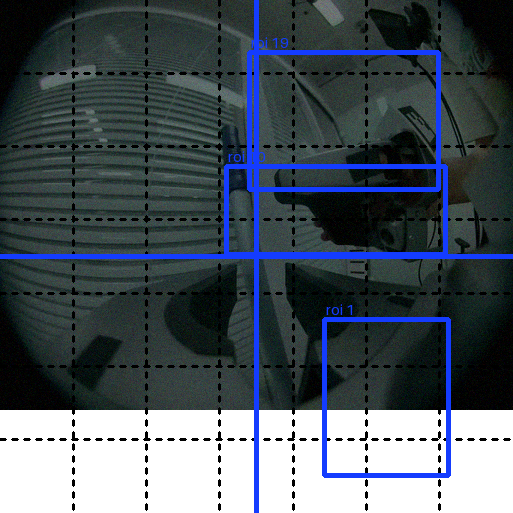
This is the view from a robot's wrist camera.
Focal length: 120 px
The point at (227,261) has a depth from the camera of 7.3 inches.
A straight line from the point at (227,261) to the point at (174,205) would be 4.8 inches long.
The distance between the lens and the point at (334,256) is 16.7 inches.
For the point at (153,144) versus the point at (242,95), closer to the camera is the point at (153,144).
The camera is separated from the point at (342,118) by 50.0 inches.
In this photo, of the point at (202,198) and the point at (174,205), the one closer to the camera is the point at (174,205).
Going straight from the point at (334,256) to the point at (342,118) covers 72.4 inches.
